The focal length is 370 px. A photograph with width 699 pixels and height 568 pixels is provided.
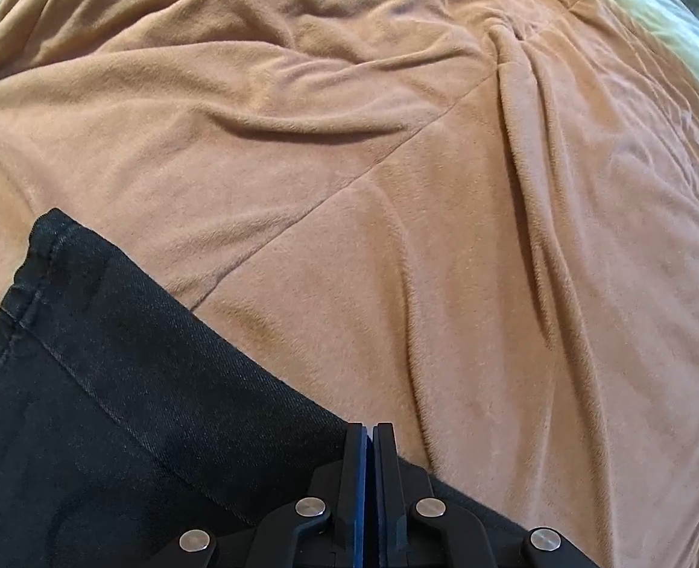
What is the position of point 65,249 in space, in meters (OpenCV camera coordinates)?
(-0.119, -0.019, 0.122)

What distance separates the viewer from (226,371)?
0.119 metres

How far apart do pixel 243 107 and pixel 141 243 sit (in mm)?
93

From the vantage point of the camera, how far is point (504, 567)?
2.09 inches

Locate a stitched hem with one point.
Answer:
(10, 310)

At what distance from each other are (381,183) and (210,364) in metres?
0.116

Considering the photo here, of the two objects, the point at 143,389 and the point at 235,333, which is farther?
the point at 235,333

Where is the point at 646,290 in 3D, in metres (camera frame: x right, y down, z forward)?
(0.189, -0.003, 0.181)

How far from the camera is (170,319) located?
0.123 metres

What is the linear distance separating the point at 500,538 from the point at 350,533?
3.3cm

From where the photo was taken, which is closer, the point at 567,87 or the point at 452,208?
the point at 452,208

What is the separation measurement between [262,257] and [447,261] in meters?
0.084

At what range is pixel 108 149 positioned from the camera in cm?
16.4

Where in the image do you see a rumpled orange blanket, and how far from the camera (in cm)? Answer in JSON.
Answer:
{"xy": [423, 219], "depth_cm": 17.5}

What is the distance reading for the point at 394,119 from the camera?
0.191 metres

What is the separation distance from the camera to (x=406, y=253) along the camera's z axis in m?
0.165

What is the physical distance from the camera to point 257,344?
142 millimetres

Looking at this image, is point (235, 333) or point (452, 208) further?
point (452, 208)

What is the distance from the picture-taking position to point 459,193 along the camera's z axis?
0.183 m
